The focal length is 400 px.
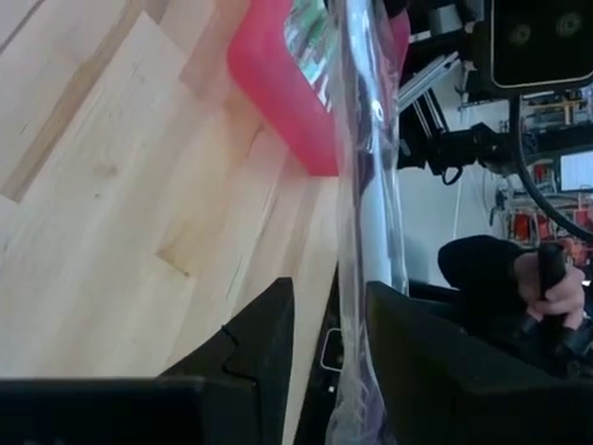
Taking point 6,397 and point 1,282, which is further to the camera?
point 1,282

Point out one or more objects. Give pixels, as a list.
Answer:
- clear wrapper (365, 186)

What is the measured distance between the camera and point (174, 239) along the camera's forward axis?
0.286m

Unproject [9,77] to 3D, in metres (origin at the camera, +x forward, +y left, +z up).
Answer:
(0.203, 0.147, 0.074)

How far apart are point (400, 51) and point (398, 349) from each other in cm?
49.7

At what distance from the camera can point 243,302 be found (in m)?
0.344

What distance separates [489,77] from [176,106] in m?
0.206

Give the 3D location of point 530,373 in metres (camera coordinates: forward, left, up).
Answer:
(0.061, -0.036, -0.023)

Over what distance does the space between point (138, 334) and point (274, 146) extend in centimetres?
20.9

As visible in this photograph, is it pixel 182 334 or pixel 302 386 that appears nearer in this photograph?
pixel 182 334

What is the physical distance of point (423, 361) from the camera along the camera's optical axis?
70 millimetres

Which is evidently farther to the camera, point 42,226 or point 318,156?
point 318,156

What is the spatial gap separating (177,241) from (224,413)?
0.847 feet

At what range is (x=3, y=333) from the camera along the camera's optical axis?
197 millimetres

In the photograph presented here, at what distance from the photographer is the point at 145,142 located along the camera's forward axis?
268mm

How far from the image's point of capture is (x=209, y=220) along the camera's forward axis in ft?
1.030

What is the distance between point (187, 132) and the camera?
297 mm

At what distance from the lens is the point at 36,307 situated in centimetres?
21.0
